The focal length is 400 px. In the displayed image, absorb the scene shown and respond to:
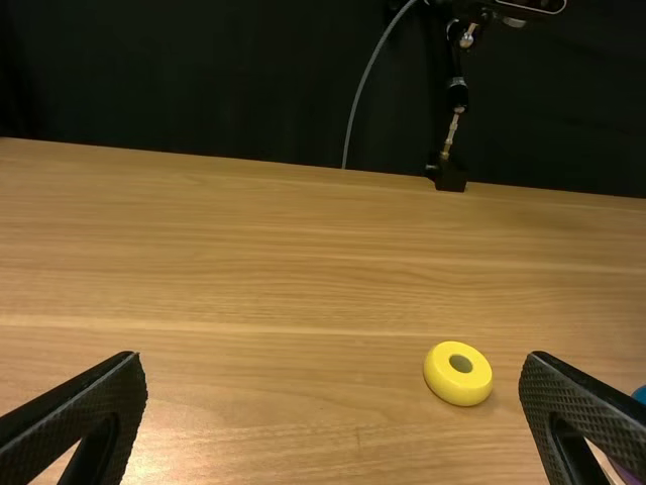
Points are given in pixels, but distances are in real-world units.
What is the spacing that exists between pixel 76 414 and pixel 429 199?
21.37 inches

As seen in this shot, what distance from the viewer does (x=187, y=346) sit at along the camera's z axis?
0.937ft

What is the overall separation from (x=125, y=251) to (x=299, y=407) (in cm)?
22.6

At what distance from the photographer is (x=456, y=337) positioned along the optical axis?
33.1cm

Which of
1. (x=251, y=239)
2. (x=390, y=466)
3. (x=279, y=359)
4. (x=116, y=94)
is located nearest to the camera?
(x=390, y=466)

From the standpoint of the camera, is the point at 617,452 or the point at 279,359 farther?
the point at 279,359

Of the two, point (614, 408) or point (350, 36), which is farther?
point (350, 36)

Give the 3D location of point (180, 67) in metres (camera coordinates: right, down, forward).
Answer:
(-0.215, -0.255, 0.576)

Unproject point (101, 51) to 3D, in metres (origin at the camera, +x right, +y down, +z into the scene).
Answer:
(-0.321, -0.270, 0.557)

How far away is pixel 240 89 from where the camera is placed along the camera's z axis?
0.600 metres

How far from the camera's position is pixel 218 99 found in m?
0.604

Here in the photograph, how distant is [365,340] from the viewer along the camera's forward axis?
0.315m

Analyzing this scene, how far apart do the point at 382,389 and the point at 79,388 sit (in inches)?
9.37

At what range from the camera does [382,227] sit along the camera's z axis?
0.475 m

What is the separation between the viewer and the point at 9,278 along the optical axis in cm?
31.7

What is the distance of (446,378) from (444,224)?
10.71 inches

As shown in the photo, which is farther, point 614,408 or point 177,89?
point 177,89

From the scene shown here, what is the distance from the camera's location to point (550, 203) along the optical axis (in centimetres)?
61.9

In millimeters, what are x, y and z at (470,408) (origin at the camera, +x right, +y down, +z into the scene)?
(100, 117, 273)

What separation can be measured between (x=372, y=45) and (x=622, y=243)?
448 mm

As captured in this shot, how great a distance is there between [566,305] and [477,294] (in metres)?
0.092

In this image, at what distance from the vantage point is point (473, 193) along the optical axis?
61.2 cm

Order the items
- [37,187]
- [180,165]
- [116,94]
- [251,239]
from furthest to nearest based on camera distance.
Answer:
[116,94], [180,165], [37,187], [251,239]
